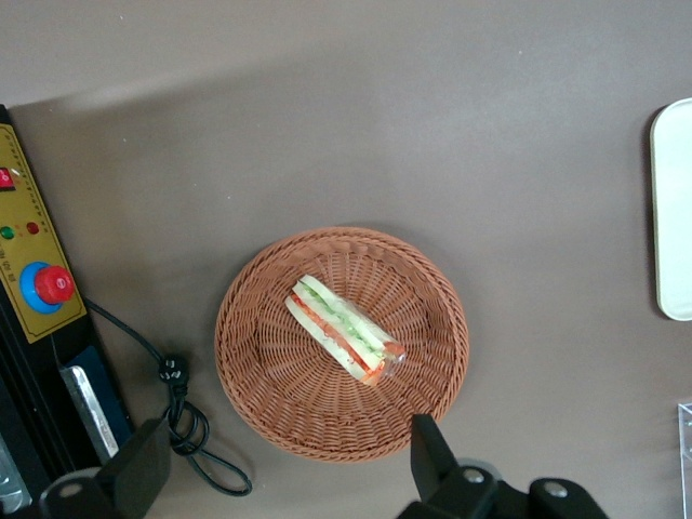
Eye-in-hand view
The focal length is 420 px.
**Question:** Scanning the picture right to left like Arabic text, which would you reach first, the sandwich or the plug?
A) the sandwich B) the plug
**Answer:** A) the sandwich

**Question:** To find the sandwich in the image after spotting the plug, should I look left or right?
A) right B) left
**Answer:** A) right

